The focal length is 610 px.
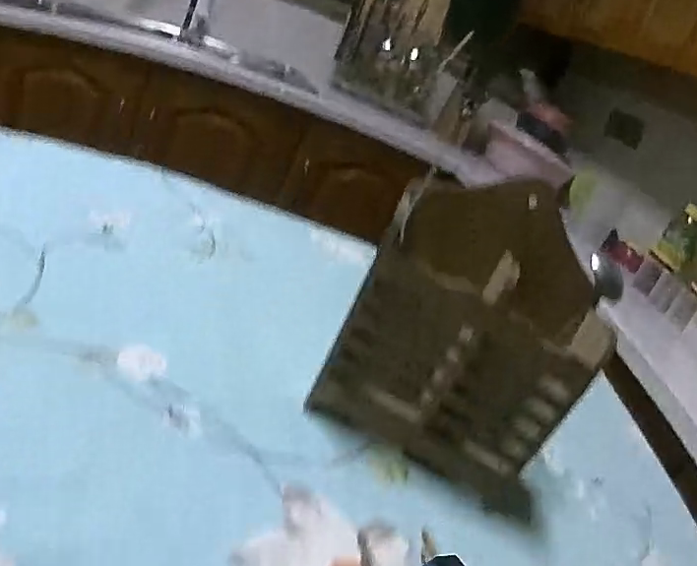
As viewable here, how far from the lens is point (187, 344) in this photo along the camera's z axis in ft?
1.199

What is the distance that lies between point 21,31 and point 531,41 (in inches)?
64.07

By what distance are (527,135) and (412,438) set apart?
1.586 meters

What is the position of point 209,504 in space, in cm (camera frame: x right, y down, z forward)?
(-6.3, 10.2, 26.2)

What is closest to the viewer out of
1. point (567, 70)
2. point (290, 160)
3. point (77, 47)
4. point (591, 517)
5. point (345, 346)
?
point (345, 346)

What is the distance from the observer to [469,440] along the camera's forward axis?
359mm

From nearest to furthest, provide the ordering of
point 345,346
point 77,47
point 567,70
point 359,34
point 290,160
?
point 345,346 → point 77,47 → point 290,160 → point 359,34 → point 567,70

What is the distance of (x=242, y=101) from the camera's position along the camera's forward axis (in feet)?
4.177

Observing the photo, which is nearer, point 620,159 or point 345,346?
point 345,346

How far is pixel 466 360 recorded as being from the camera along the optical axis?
13.49 inches

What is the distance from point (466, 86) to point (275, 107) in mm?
696

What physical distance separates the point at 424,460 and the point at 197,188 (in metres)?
0.380

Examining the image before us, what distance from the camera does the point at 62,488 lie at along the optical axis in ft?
0.743

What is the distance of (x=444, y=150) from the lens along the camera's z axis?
157.7 cm

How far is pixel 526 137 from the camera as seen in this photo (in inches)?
68.60

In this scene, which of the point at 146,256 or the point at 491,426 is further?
the point at 146,256

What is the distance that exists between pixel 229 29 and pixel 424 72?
1.870 ft

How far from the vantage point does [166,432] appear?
28.9cm

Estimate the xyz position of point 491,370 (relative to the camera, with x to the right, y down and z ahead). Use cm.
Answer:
(8.3, 4.7, 34.2)

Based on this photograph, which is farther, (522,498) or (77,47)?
(77,47)

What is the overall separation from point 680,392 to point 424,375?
1.716 feet

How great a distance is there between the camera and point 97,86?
3.896 feet

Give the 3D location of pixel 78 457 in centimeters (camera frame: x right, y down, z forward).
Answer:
(-12.1, 7.7, 24.6)
